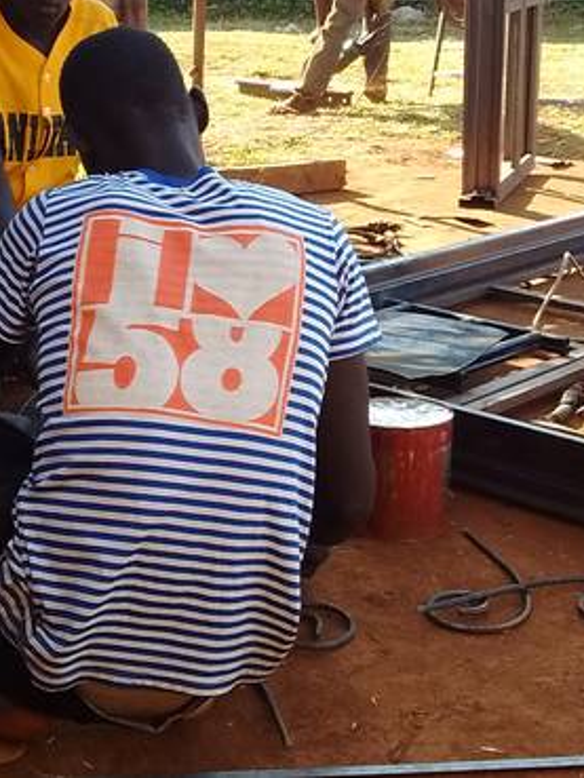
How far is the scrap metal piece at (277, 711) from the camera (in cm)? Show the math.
Opposite edges: (260, 682), (292, 746)
Actual size ~ 14.0 cm
Apparent size = sqrt((292 - 260)**2 + (746 - 682)**2) = 72 px
Focal length ~ 1440 px
Depth = focal length * actual size / apparent size = 1440 * 14.0 / 72 = 280.0 cm
